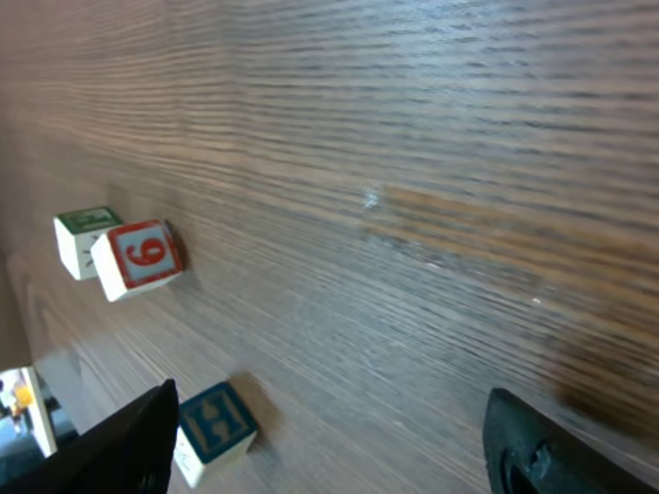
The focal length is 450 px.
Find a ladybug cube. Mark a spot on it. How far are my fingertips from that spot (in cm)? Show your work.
Where the fingertips would meet: pixel (329, 409), depth ~ 9.5 cm
Ladybug cube: pixel (135, 254), depth ~ 20.6 cm
Forward = object depth - fingertip depth = 20.6 - 9.5 = 11.1 cm
Right of the fingertips ~ -9.0 cm
Down from the fingertips ~ -3.1 cm
Total distance = sqrt(forward**2 + right**2 + down**2) = sqrt(11.1**2 + (-9.0)**2 + (-3.1)**2) = 14.6 cm
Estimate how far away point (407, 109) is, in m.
0.107
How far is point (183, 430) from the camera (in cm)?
19.2
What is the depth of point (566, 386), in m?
0.096
